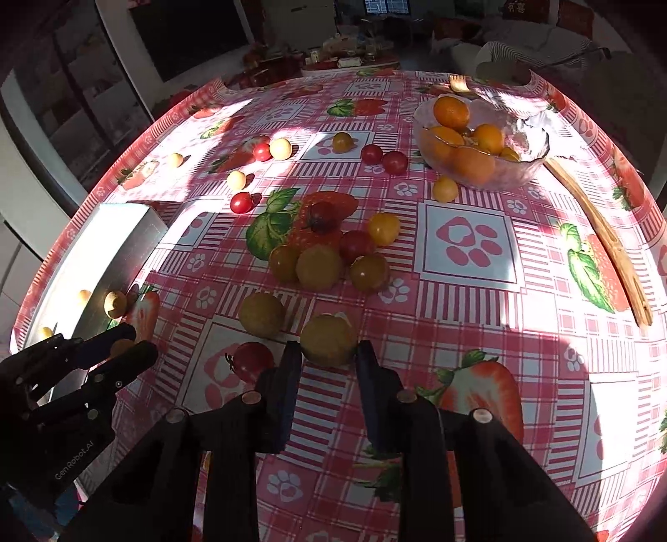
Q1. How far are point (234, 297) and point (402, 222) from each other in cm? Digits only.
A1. 13

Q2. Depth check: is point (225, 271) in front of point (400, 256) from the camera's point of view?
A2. no

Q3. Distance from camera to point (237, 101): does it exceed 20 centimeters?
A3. yes

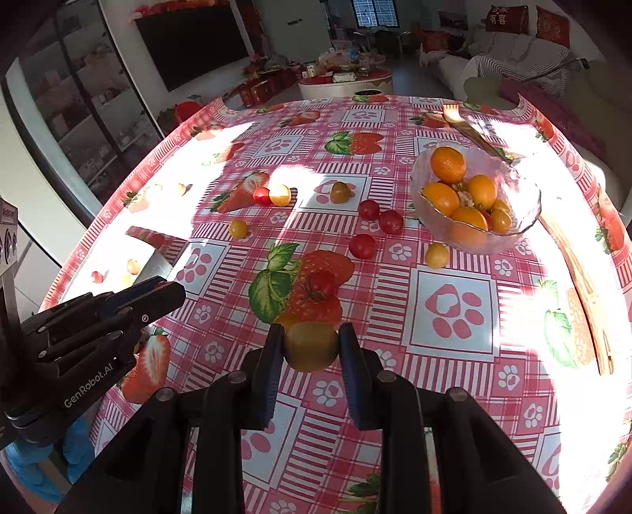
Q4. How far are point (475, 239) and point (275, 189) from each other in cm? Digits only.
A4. 20

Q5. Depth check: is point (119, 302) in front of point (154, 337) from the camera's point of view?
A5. yes

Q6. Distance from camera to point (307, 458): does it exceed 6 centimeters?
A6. yes

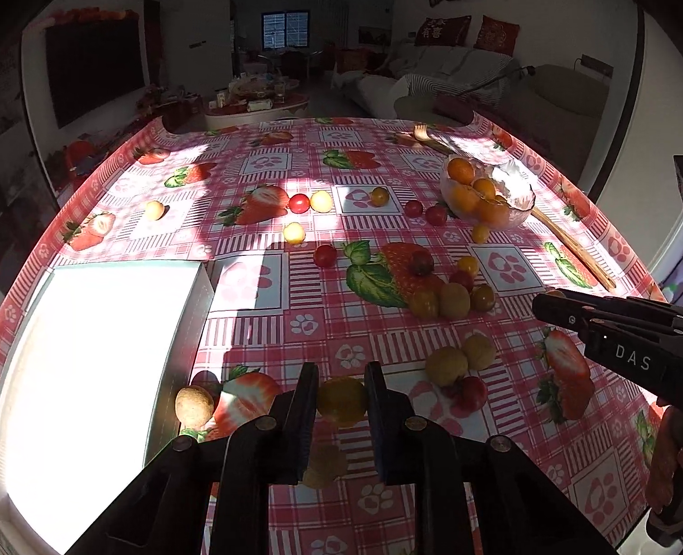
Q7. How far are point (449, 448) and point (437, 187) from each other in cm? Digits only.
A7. 35

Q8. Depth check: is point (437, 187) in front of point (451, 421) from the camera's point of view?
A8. no

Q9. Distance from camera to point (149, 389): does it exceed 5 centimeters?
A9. yes

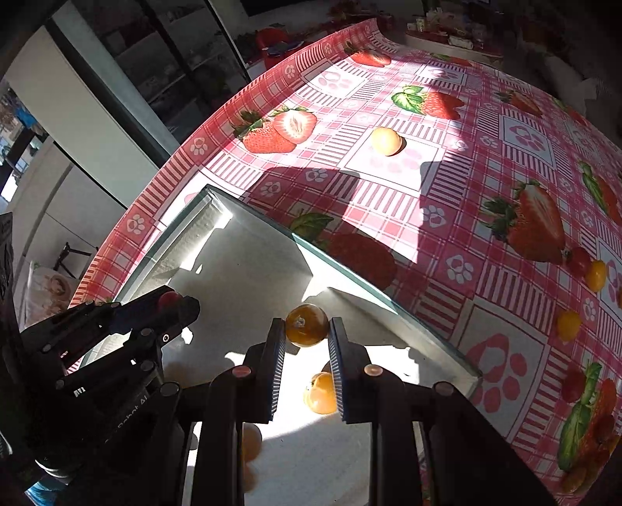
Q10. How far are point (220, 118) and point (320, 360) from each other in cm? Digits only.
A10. 23

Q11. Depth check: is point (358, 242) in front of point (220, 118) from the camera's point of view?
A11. yes

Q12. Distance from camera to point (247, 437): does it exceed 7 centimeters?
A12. yes

